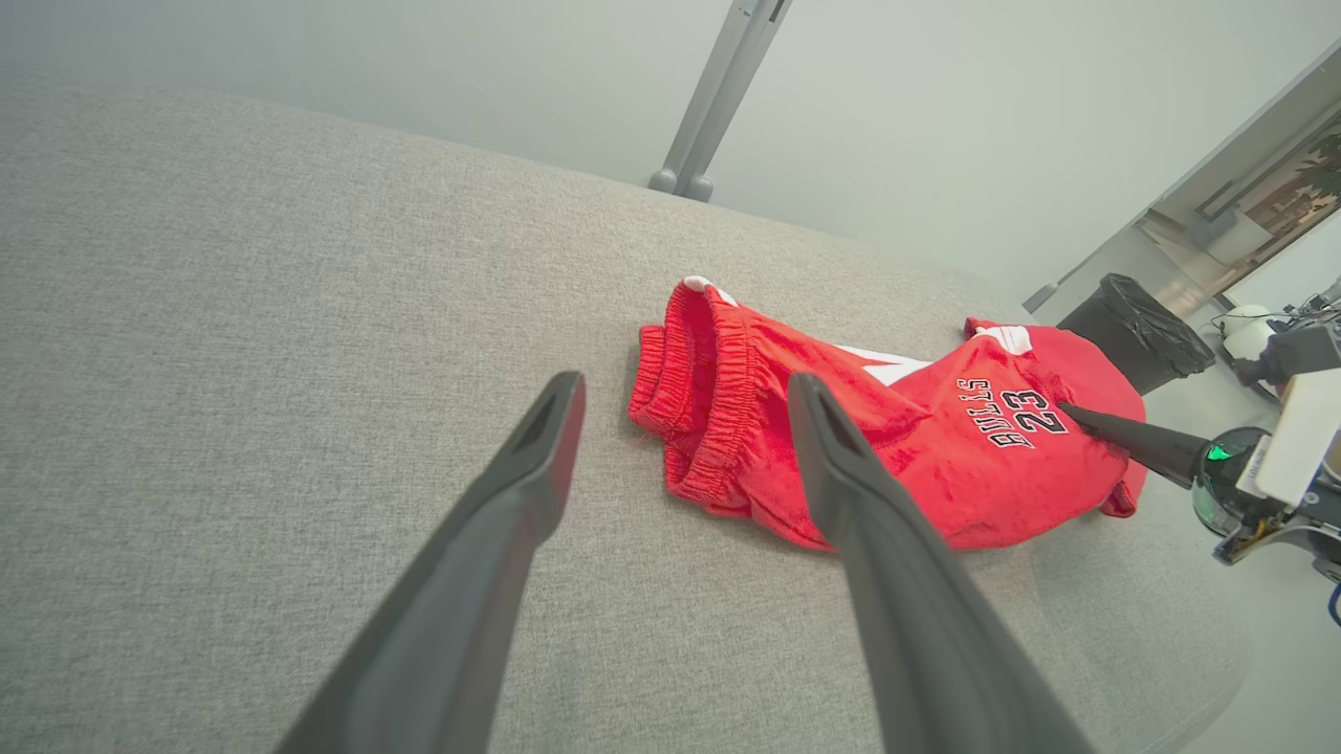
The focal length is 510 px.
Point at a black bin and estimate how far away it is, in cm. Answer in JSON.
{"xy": [1138, 333], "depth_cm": 105.5}
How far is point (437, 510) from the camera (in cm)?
21.2
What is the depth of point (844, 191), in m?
0.866
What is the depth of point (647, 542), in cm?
23.9
